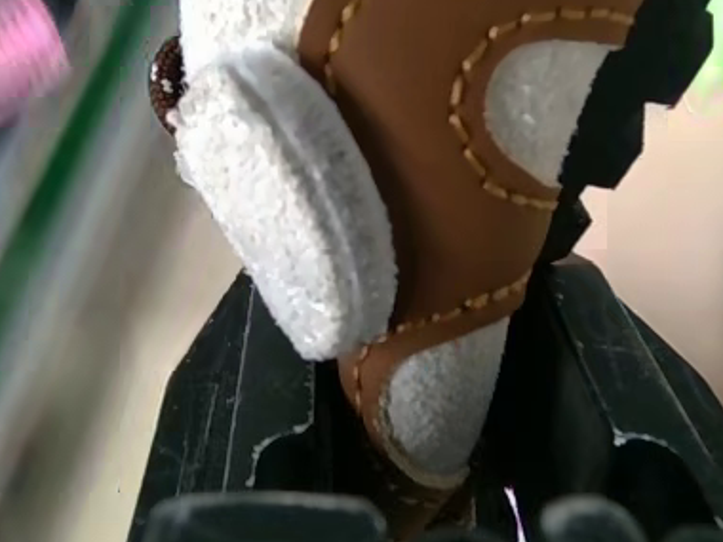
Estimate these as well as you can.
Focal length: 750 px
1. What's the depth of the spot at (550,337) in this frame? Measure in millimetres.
roughly 72 mm
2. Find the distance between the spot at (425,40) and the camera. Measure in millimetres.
roughly 55 mm
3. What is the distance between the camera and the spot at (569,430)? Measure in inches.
roughly 2.7 in
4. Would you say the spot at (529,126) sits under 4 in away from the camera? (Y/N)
Y
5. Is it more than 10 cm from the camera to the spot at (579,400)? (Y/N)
N
